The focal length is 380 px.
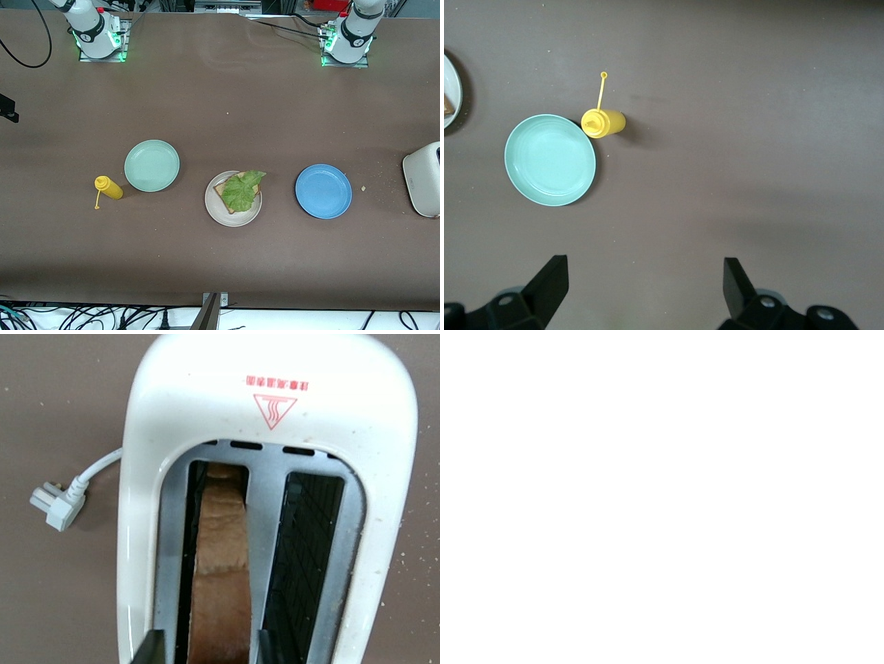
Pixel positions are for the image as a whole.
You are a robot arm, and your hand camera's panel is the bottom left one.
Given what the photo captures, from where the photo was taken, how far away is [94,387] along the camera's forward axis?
30.2 cm

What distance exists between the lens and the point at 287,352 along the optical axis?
0.141 metres

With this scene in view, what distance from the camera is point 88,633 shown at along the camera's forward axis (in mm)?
370

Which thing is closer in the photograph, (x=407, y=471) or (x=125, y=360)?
(x=407, y=471)

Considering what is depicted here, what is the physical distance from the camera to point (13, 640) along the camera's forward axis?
376 mm

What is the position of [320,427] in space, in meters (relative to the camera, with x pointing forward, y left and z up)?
(0.147, -0.040, 0.028)

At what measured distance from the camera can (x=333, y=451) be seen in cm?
15.0

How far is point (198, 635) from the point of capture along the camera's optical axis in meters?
0.111

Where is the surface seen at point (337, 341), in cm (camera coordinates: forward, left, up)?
(14.2, -4.5, 6.0)

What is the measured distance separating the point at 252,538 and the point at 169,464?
4.9 centimetres

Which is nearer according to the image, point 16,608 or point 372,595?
point 372,595

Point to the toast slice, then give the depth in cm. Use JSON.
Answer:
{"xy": [221, 591], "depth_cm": 11.9}

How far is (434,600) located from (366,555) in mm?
246

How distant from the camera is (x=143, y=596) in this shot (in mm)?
174

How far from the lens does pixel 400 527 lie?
0.329 m

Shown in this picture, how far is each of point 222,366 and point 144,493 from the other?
0.060m

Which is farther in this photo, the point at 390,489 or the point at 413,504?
the point at 413,504

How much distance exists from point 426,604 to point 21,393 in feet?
1.336
